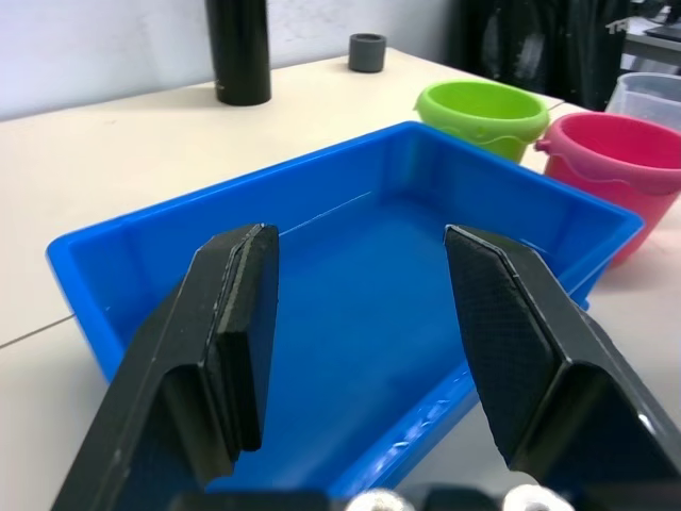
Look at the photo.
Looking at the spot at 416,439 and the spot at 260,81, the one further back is the spot at 260,81.
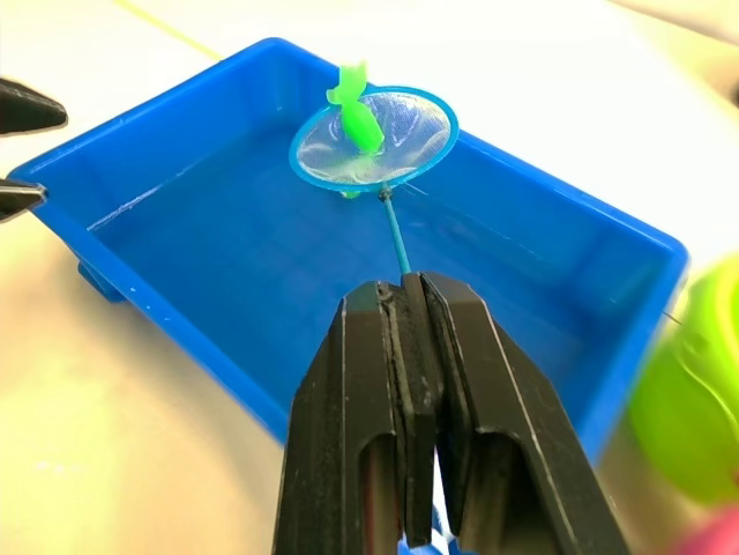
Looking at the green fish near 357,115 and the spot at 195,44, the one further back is the spot at 195,44.
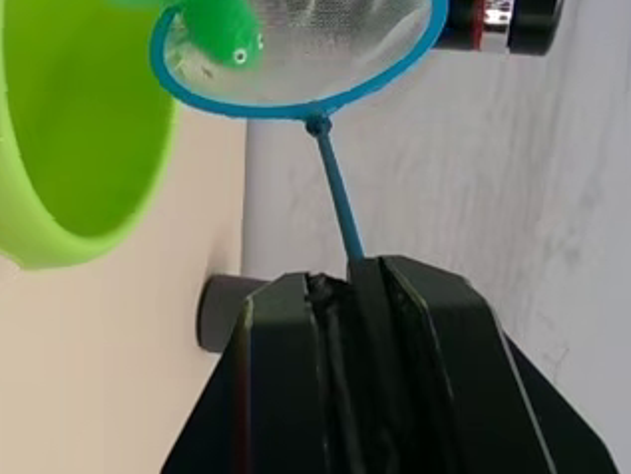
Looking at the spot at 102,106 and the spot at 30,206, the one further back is the spot at 102,106.
